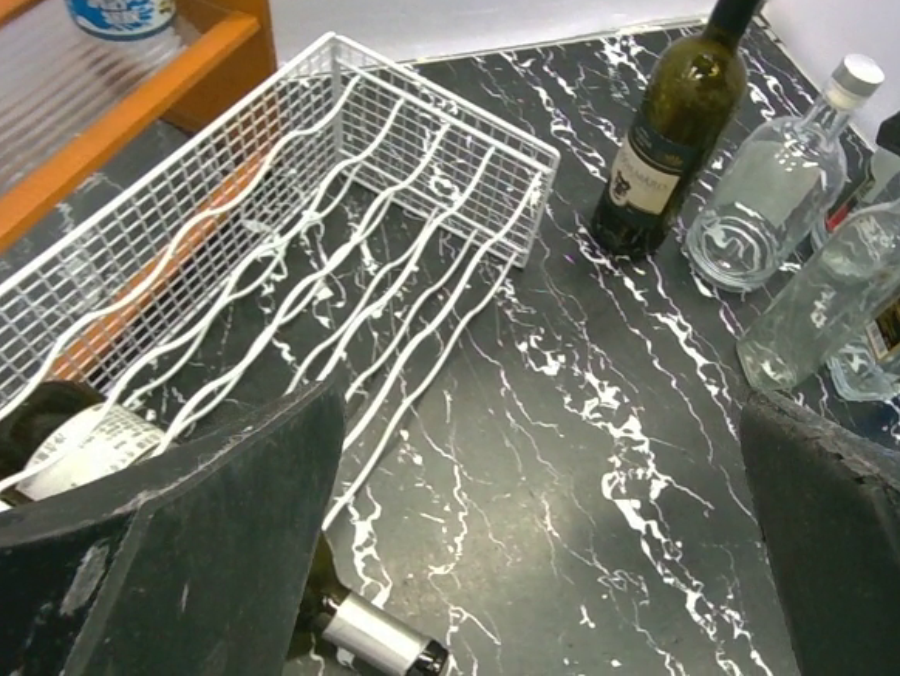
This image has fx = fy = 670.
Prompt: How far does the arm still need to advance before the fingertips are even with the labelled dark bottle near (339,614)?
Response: 2.7 cm

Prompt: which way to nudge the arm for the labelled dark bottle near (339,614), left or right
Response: left

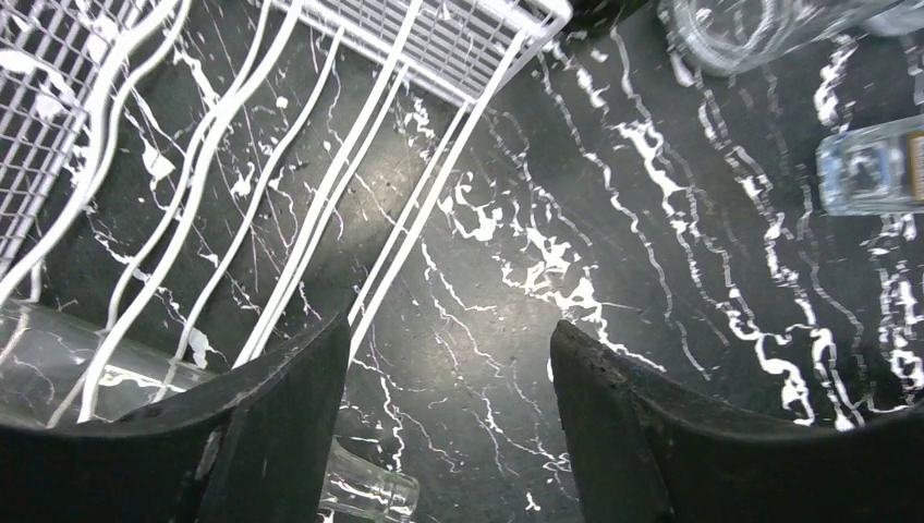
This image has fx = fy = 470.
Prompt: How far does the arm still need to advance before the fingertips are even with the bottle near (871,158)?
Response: 18.2 cm

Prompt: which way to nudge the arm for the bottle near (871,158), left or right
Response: right

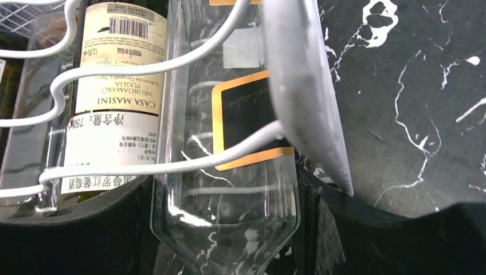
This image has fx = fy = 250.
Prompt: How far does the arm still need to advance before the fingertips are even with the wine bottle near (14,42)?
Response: 16.8 cm

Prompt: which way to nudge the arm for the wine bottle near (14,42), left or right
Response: left

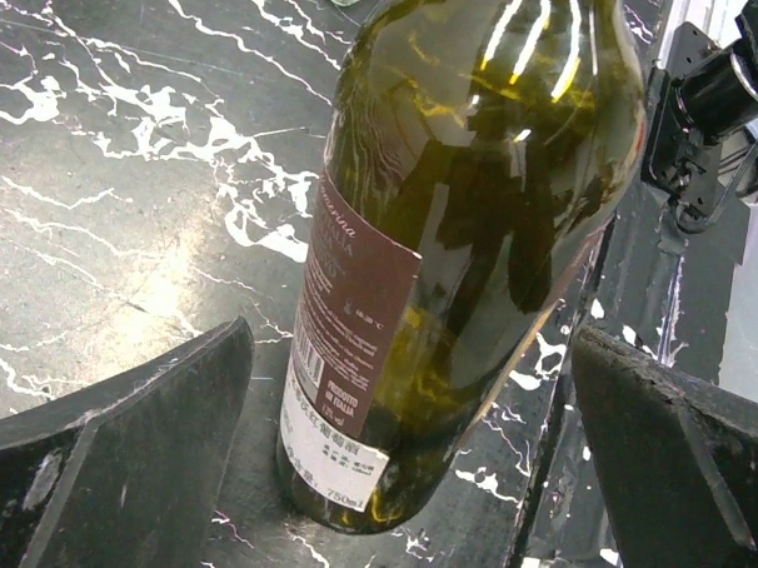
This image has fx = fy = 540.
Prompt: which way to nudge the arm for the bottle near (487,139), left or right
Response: right

